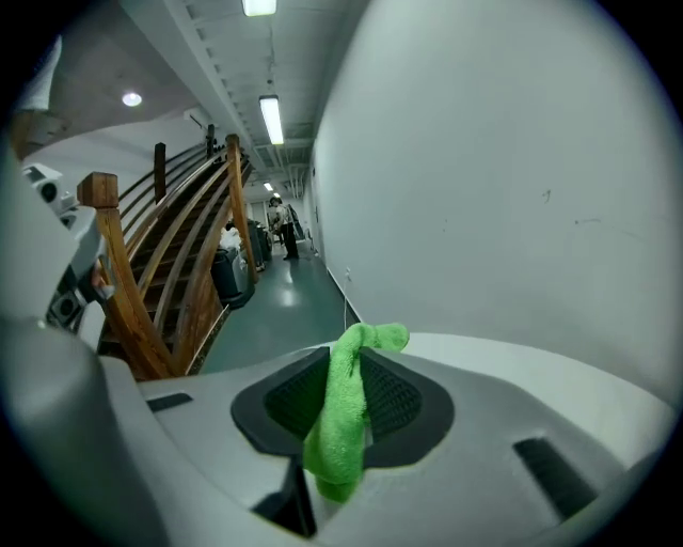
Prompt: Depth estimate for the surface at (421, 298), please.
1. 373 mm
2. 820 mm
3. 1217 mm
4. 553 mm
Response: 4

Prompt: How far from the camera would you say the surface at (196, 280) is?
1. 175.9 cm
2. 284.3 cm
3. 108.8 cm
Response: 3

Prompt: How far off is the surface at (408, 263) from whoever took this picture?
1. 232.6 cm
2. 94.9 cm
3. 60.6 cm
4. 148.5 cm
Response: 3

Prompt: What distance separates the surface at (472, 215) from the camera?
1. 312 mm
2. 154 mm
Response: 1

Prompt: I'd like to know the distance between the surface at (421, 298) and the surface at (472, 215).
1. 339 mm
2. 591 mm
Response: 1

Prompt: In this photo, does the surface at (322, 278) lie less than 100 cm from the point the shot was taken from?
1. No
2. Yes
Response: 1

